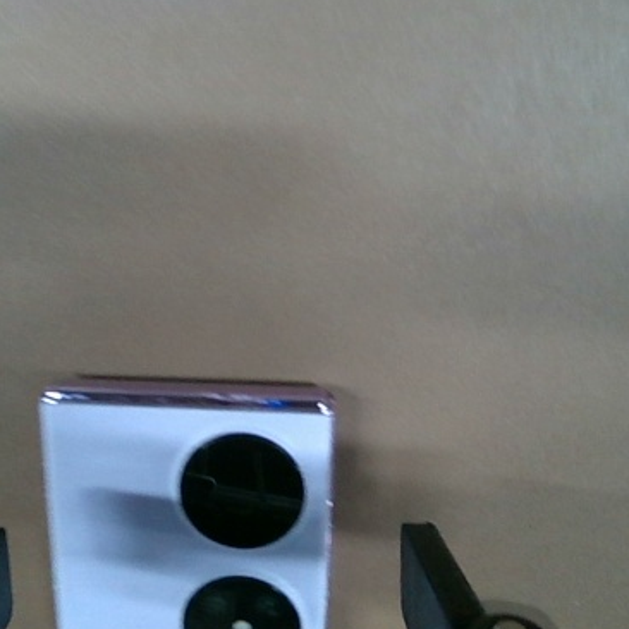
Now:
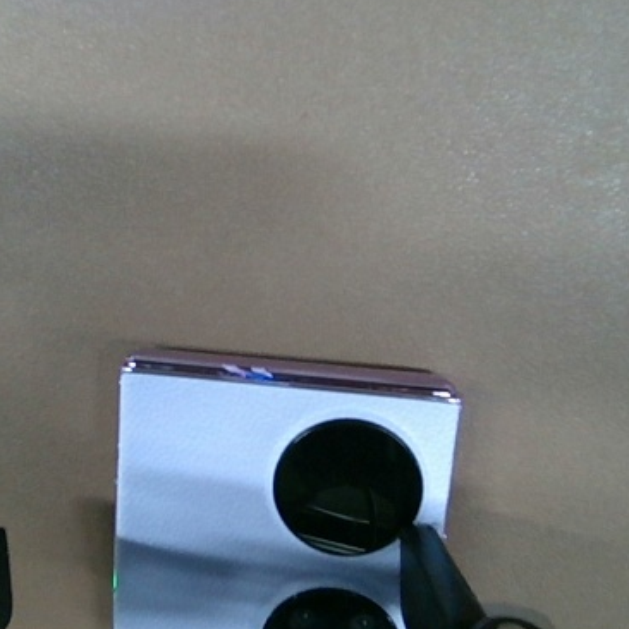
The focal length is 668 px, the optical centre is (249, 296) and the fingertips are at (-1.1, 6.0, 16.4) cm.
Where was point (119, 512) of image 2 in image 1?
[52, 520]
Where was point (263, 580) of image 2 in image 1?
[179, 572]
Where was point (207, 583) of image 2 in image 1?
[132, 576]
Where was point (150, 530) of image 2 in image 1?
[80, 533]
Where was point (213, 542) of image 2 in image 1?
[133, 541]
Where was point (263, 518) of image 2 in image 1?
[172, 520]
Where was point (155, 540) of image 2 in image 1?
[85, 542]
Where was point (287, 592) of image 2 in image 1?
[200, 581]
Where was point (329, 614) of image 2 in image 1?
[236, 598]
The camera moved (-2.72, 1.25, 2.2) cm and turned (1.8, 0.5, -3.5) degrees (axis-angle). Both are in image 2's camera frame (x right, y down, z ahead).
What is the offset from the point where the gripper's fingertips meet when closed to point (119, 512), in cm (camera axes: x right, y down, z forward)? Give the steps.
Match in image 1: (52, 520)
Lens distortion: small
Without the rotation = (52, 520) rotated by (-1.8, -0.5, 3.5) degrees = (29, 531)
Shift in x = 29 - 119 = -90 px
Pixels from centre = 29 - 249 = -220 px
Depth = (focal length * move right - pixels from centre * move ahead) / shift = (668 * (-2.72) - (-220) * 2.2) / (-90) = (-1816.96 - (-484)) / (-90) = -1332.96 / (-90) = 14.8 cm
Right of the camera = (x - centre x) * depth / focal length = (119 - 249) * 14.8 / 668 = -2.9 cm
Down from the camera = (y - centre y) * depth / focal length = (512 - 296) * 14.8 / 668 = 4.8 cm
Offset = (right, down, depth) - fingertips = (-2.9, 4.8, 14.8) - (-1.1, 6.0, 16.4) = (-1.8, -1.2, -1.6) cm
Between the fingers? maybe
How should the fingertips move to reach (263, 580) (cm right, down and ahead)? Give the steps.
Match in image 1: (179, 572)
Lens distortion: small
Without the rotation = (179, 572) rotated by (-1.8, -0.5, 3.5) degrees = (154, 592)
Shift in x = 154 - 263 = -109 px
Pixels from centre = 154 - 249 = -95 px
Depth = (focal length * move right - pixels from centre * move ahead) / shift = (668 * (-2.72) - (-95) * 2.2) / (-109) = (-1816.96 - (-209)) / (-109) = -1607.96 / (-109) = 14.8 cm
Right of the camera = (x - centre x) * depth / focal length = (263 - 249) * 14.8 / 668 = 0.3 cm
Down from the camera = (y - centre y) * depth / focal length = (580 - 296) * 14.8 / 668 = 6.3 cm
Offset = (right, down, depth) - fingertips = (0.3, 6.3, 14.8) - (-1.1, 6.0, 16.4) = (1.4, 0.3, -1.6) cm
Between the fingers? yes
